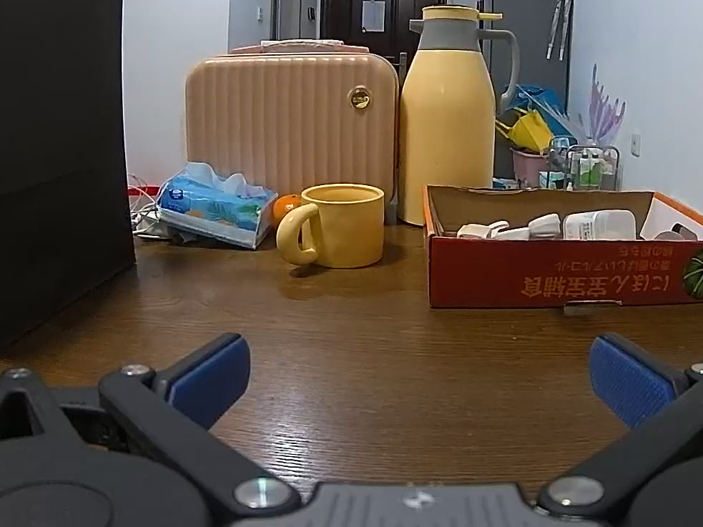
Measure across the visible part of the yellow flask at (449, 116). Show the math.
Actual span ≈ 14.0 cm
Edges: (399, 109), (496, 124)
Span in the image = √((496 − 399)² + (124 − 109)²) = 98 px
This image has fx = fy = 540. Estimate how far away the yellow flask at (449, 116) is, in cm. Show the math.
Depth = focal length × actual span / span in the image = 540 × 14.0 / 98 = 77.1 cm
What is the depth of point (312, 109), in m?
0.71
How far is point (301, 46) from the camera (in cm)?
77.1
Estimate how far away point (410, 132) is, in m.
0.74
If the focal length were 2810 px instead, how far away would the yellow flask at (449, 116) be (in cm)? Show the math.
Depth = focal length × actual span / span in the image = 2810 × 14.0 / 98 = 401.4 cm
